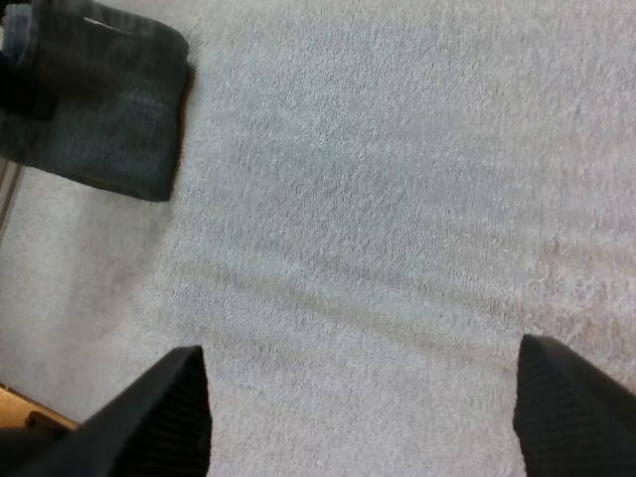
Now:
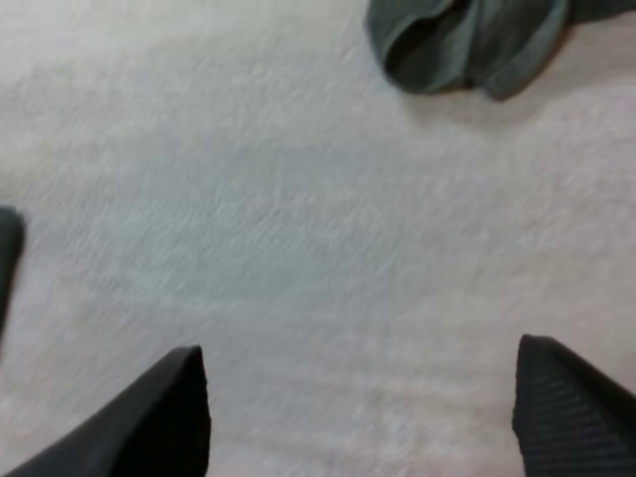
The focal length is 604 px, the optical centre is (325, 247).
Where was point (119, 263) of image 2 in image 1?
[270, 103]
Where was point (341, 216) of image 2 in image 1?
[520, 47]
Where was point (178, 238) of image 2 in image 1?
[331, 76]
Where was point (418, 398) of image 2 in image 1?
[601, 252]
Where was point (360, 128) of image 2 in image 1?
out of view
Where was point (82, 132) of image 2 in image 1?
out of view
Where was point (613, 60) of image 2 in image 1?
out of view
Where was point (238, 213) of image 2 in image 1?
[398, 46]
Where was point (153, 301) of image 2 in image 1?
[305, 142]
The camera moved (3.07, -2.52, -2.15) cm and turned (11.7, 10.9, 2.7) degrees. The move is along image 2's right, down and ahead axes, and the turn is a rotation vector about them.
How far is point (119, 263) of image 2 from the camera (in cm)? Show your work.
In image 1: (270, 103)
Lens distortion: small
Without the rotation = (270, 103) rotated by (-11.7, -10.9, -2.7) degrees = (149, 232)
Parallax in y = 232 - 263 = -31 px
Pixels from centre = 232 - 247 = -15 px
Depth = (focal length · move down - pixels from centre · move ahead) / parallax = (604 · (-2.52) - (-15) · (-2.15)) / (-31) = (-1522.08 - 32.25) / (-31) = -1554.33 / (-31) = 50.1 cm
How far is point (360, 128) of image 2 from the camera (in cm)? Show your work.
In image 1: out of view, so can't triangulate
Depth by eye ≈ 47.4 cm
